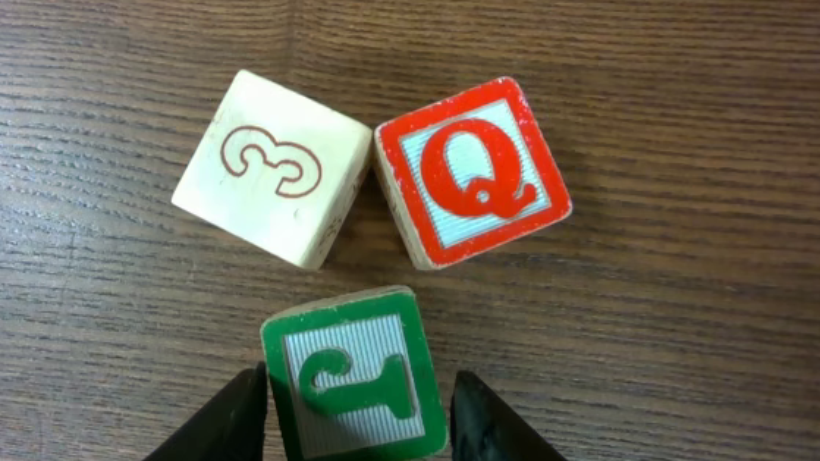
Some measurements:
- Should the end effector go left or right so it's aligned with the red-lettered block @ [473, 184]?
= right
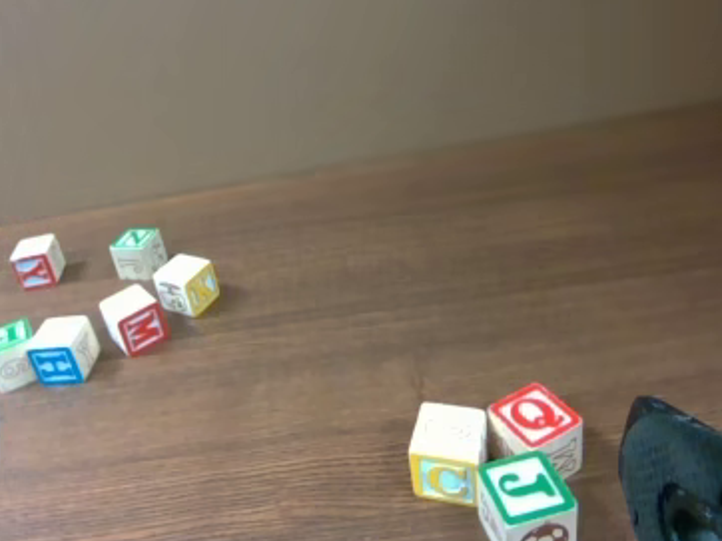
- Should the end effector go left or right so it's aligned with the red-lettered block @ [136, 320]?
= left
